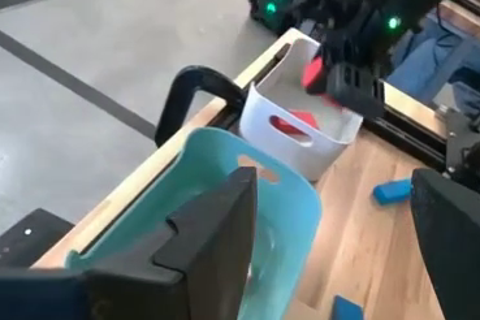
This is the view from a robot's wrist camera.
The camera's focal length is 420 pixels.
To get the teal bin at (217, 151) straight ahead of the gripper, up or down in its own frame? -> down
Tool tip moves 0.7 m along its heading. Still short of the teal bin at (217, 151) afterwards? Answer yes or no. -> No.
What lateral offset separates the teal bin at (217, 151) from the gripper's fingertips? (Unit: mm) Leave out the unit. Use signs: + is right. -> -96
